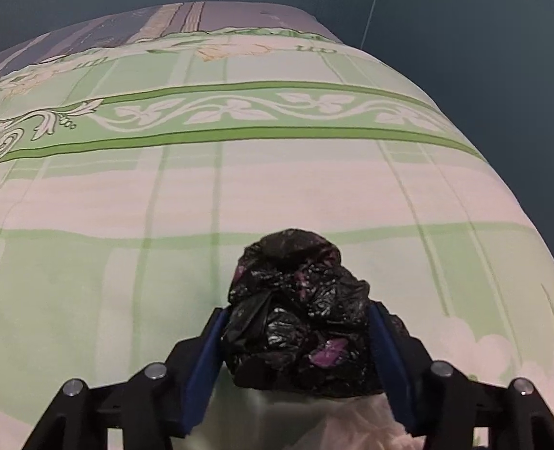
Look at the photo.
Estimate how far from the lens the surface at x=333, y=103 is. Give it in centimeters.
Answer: Somewhere near 26.8 cm.
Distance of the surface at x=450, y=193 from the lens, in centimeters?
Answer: Its depth is about 19.8 cm.
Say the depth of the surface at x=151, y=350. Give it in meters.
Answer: Depth: 0.126 m.
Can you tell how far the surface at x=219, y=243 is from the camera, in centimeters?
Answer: Around 16.8 cm.
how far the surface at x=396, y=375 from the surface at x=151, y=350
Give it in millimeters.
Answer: 111 mm or so.
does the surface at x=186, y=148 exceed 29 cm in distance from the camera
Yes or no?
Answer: no
